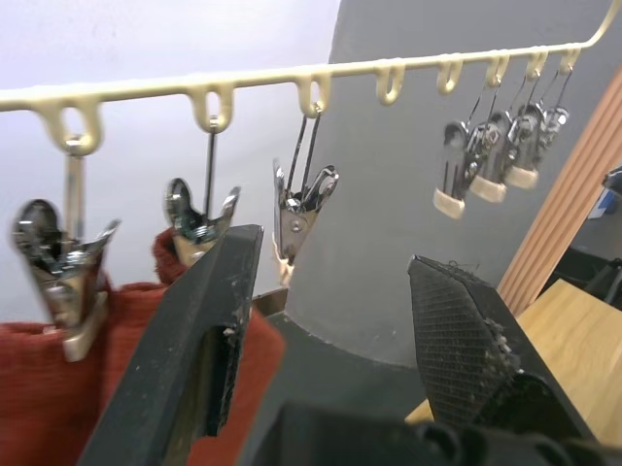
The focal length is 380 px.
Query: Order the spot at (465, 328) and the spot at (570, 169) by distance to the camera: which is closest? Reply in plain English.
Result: Between the spot at (465, 328) and the spot at (570, 169), the one more in the foreground is the spot at (465, 328).
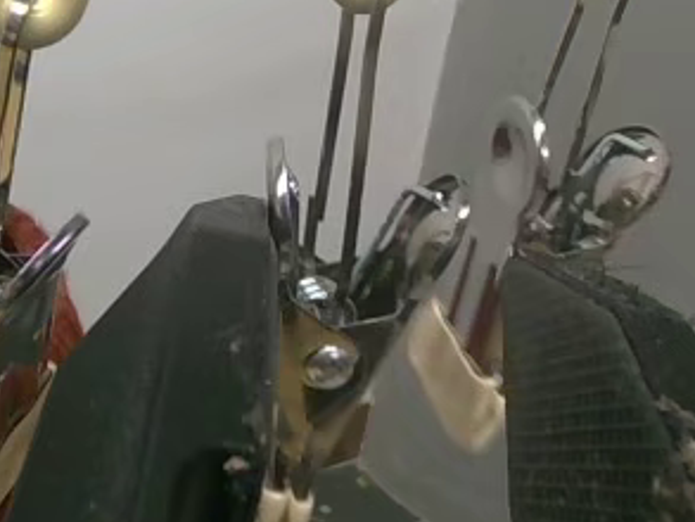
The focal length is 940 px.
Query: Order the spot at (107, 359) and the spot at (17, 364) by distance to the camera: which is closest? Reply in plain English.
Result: Between the spot at (107, 359) and the spot at (17, 364), the one more in the foreground is the spot at (107, 359).
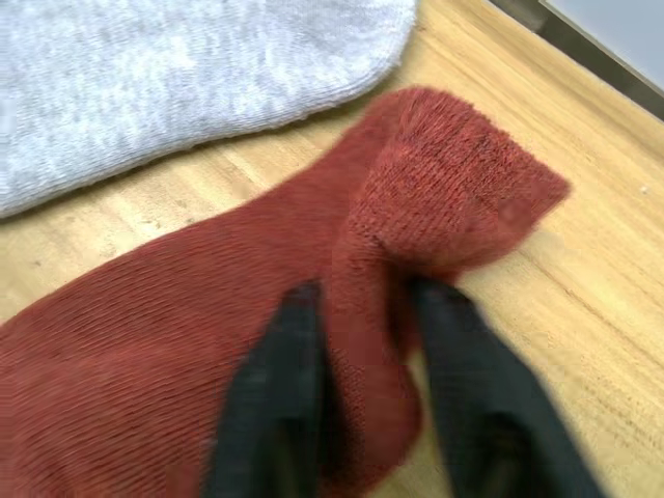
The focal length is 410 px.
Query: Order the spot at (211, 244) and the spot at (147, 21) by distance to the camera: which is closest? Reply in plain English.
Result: Between the spot at (211, 244) and the spot at (147, 21), the one more in the foreground is the spot at (211, 244).
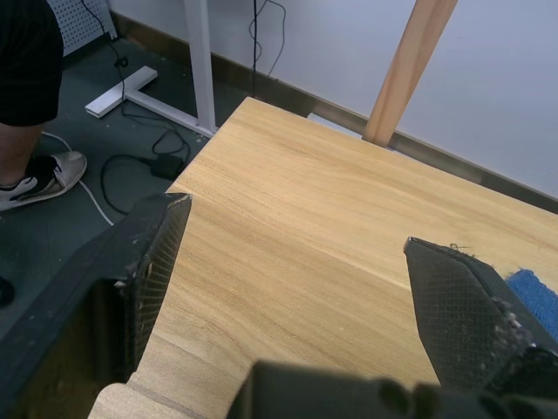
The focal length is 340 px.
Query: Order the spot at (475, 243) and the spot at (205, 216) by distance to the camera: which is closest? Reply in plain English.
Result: Between the spot at (475, 243) and the spot at (205, 216), the one more in the foreground is the spot at (475, 243).
